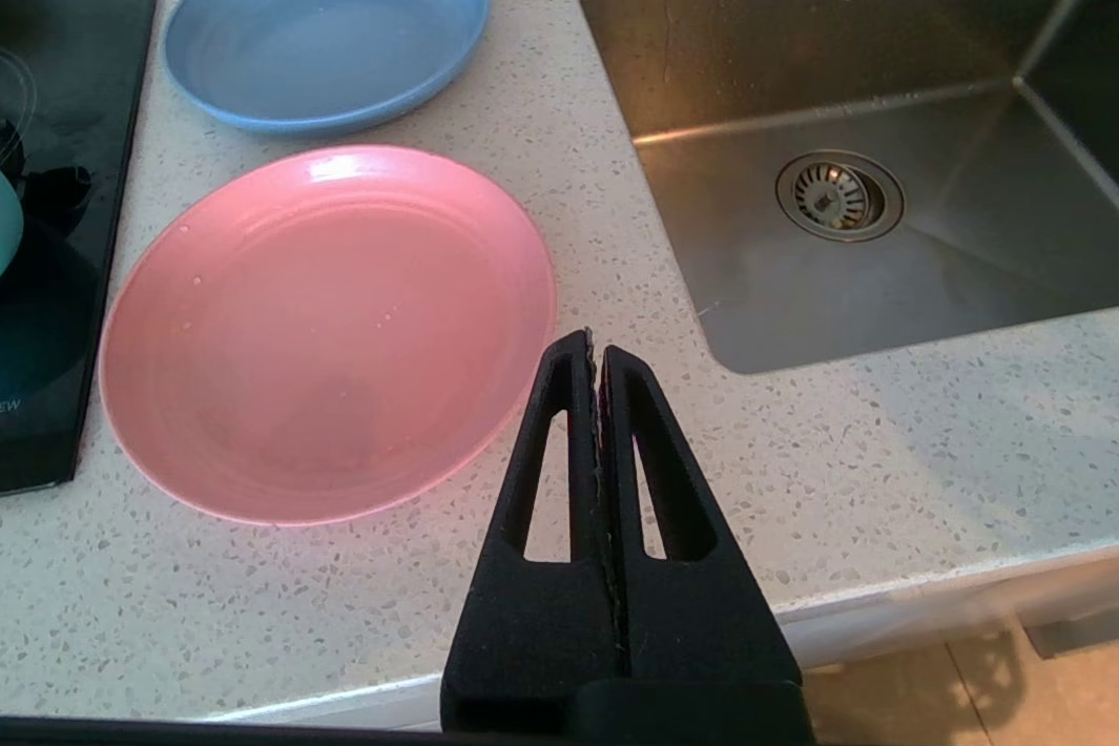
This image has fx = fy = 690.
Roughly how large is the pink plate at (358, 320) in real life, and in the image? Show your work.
Real span ~ 19.1 cm
Edge pixels: (119, 440), (537, 232)
Apparent span = sqrt((537 - 119)**2 + (440 - 232)**2) = 467 px
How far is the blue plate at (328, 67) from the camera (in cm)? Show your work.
Real span ~ 16.4 cm
Edge pixels: (167, 67), (462, 67)
Apparent span = 462 - 167 = 295 px
Distance = focal length * real span / apparent span = 690 * 16.4 / 295 = 38.4 cm
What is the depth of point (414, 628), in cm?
24.8
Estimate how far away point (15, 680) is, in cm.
24.4
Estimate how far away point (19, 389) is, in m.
0.298
